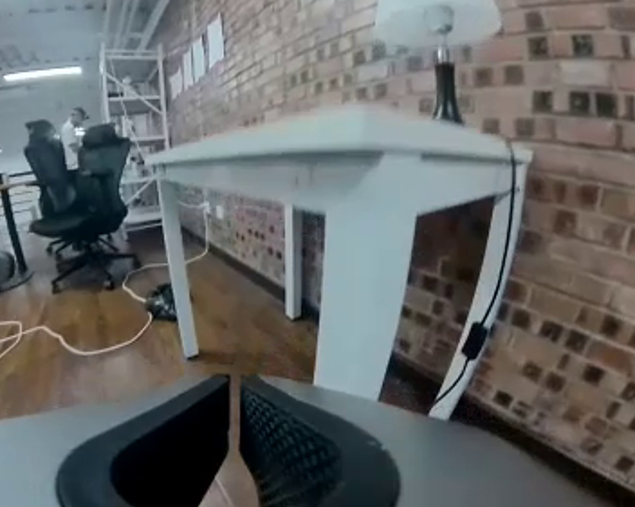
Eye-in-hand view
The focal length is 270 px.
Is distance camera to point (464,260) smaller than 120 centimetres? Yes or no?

yes

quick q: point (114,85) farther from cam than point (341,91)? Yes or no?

yes

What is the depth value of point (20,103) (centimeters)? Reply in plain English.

In camera coordinates, point (20,103) has a depth of 260 centimetres.

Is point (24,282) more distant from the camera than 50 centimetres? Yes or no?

yes

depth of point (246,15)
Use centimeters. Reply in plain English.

Looking through the camera, point (246,15) is about 107 centimetres away.

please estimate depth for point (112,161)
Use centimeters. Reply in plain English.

Judging by eye, point (112,161) is 149 centimetres from the camera.

